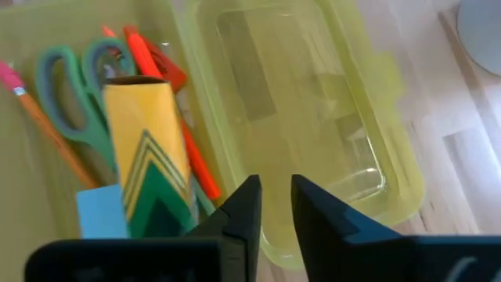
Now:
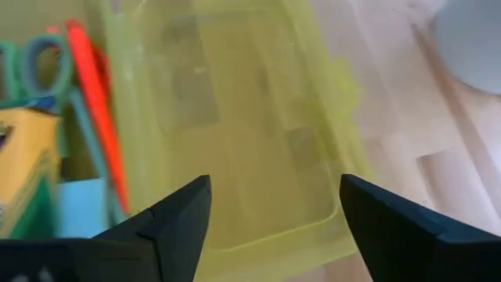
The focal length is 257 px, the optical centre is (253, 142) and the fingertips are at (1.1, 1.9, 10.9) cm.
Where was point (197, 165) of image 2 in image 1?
[263, 153]
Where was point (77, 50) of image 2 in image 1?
[138, 54]
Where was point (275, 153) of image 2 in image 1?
[327, 138]
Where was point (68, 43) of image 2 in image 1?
[128, 47]
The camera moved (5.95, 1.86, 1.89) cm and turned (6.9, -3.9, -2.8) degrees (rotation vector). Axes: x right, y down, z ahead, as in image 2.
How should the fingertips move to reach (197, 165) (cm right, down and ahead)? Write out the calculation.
In image 1: (263, 153)
Lens distortion: small
With the camera's turn undone = (263, 153) rotated by (-6.9, 3.9, 2.8) degrees = (280, 185)
Shift in x = 280 - 197 = 83 px
Pixels from centre = 280 - 253 = 27 px
Depth = (focal length × move right - pixels from centre × move ahead) / shift = (257 × 5.95 - 27 × 1.89) / 83 = (1529.15 - 51.03) / 83 = 1478.12 / 83 = 17.8 cm
Right of the camera = (x - centre x) × depth / focal length = (197 - 253) × 17.8 / 257 = -3.9 cm
Down from the camera = (y - centre y) × depth / focal length = (165 - 142) × 17.8 / 257 = 1.6 cm
Offset = (right, down, depth) - fingertips = (-3.9, 1.6, 17.8) - (1.1, 1.9, 10.9) = (-5.0, -0.3, 6.9) cm
If I closed now, would that point be between the fingertips? no
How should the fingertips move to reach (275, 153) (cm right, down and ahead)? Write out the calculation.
In image 1: (327, 138)
Lens distortion: small
With the camera's turn undone = (327, 138) rotated by (-6.9, 3.9, 2.8) degrees = (346, 173)
Shift in x = 346 - 275 = 71 px
Pixels from centre = 346 - 253 = 93 px
Depth = (focal length × move right - pixels from centre × move ahead) / shift = (257 × 5.95 - 93 × 1.89) / 71 = (1529.15 - 175.77) / 71 = 1353.38 / 71 = 19.1 cm
Right of the camera = (x - centre x) × depth / focal length = (275 - 253) × 19.1 / 257 = 1.6 cm
Down from the camera = (y - centre y) × depth / focal length = (153 - 142) × 19.1 / 257 = 0.8 cm
Offset = (right, down, depth) - fingertips = (1.6, 0.8, 19.1) - (1.1, 1.9, 10.9) = (0.5, -1.1, 8.2) cm
If I closed now, would that point be between the fingertips? no
